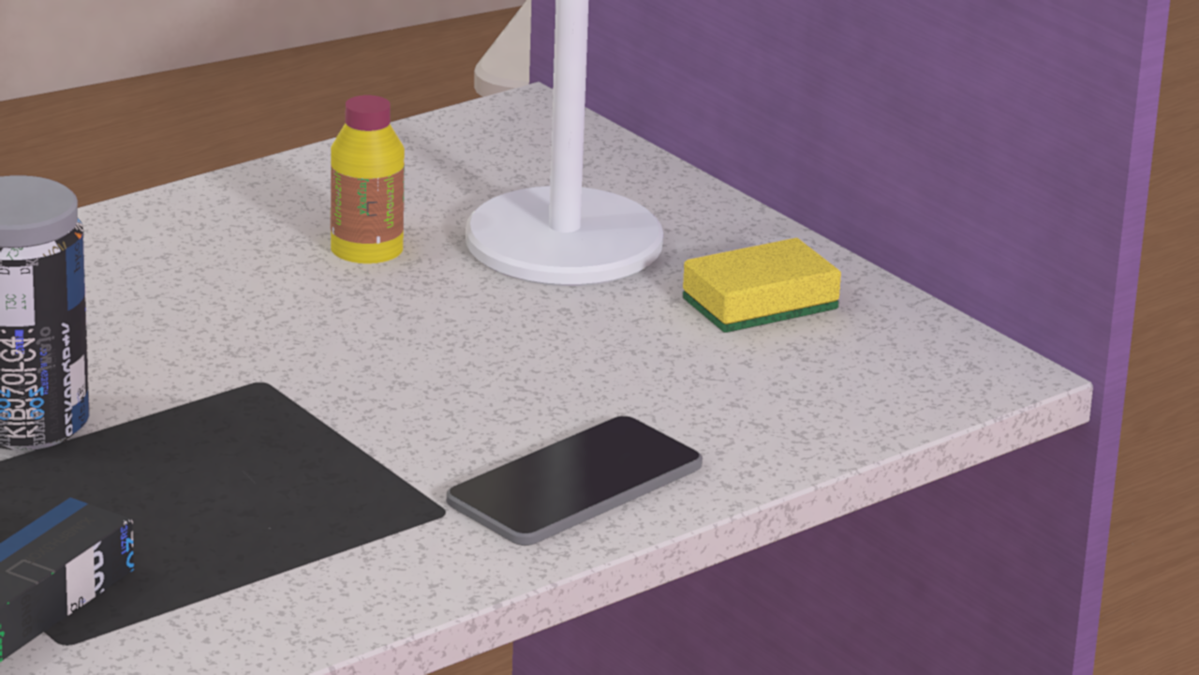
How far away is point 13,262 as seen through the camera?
213.7cm

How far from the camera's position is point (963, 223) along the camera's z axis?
2390 millimetres

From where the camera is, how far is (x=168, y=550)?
2102mm

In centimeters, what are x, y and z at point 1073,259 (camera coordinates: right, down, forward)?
(30.2, -5.0, 231.4)

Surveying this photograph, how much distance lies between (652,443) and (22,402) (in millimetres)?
382

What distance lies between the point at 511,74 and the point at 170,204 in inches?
43.94

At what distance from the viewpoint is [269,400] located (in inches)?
89.31

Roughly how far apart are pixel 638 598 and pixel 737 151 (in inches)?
16.54

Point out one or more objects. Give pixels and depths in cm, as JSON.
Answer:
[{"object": "phone", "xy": [573, 480], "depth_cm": 217.7}, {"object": "bottle", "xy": [367, 185], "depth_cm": 242.1}]

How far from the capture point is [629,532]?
214.0 cm

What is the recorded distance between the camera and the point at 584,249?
2.447 meters

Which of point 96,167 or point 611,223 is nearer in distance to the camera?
point 611,223

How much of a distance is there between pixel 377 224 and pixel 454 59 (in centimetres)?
239.5

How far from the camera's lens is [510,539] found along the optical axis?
2123mm

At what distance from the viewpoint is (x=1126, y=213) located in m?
2.268

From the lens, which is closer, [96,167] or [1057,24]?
[1057,24]

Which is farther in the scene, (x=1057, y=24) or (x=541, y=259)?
(x=541, y=259)

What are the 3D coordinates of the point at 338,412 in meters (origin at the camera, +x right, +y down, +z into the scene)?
(-0.163, 0.046, 2.260)
